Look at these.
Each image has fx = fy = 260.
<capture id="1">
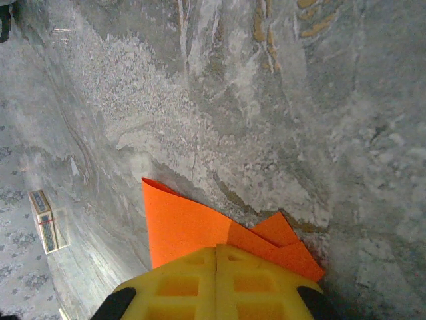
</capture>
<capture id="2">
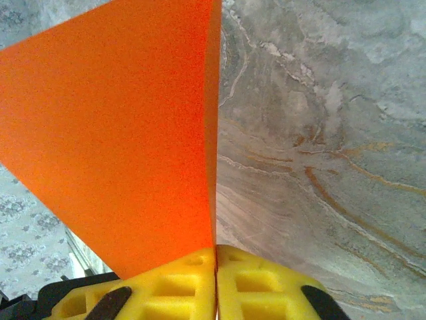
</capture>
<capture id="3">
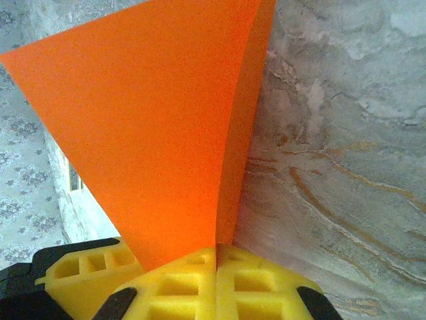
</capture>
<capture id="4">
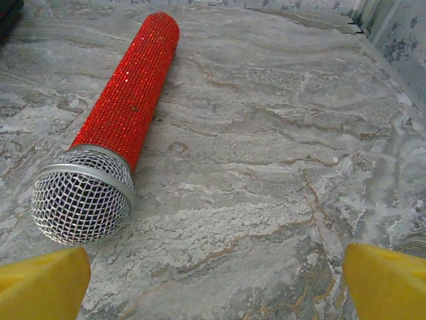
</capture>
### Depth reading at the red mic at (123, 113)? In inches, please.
6.6 inches

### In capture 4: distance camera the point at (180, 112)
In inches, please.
8.9 inches

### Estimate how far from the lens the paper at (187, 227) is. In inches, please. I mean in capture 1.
4.2 inches

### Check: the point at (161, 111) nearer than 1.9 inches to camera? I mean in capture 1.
no

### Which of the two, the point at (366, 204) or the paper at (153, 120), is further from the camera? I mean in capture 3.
the paper at (153, 120)

